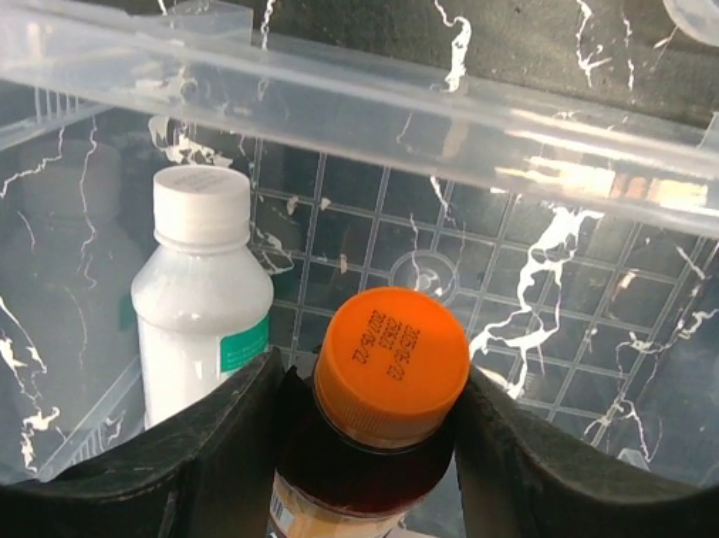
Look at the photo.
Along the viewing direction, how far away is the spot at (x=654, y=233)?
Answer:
about 0.189 metres
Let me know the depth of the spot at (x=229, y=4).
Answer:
about 0.175 metres
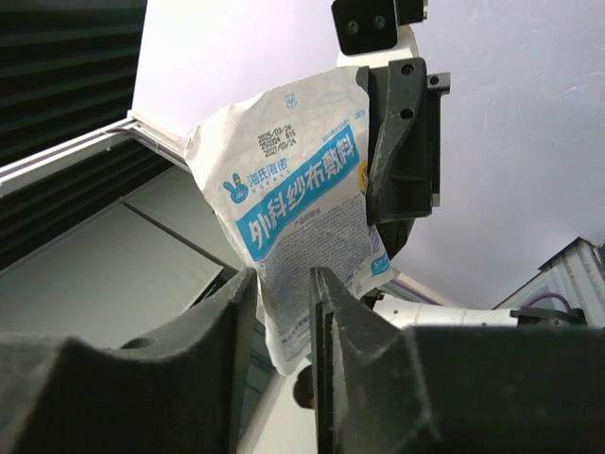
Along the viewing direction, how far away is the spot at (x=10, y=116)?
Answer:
about 2.501 metres
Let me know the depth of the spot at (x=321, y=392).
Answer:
about 0.095 metres
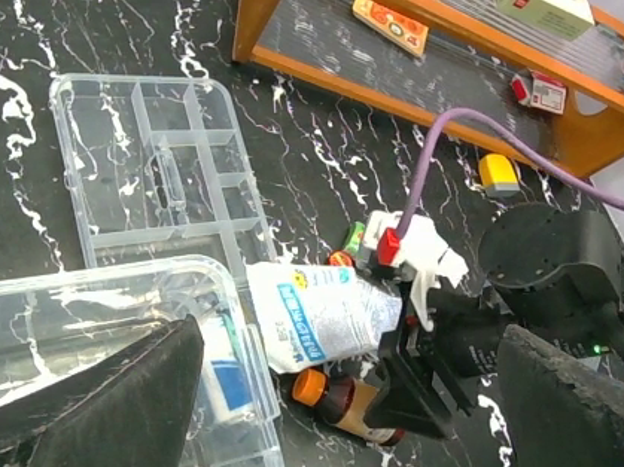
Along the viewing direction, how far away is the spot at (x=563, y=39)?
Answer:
about 0.632 metres
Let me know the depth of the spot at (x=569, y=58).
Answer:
about 0.640 metres
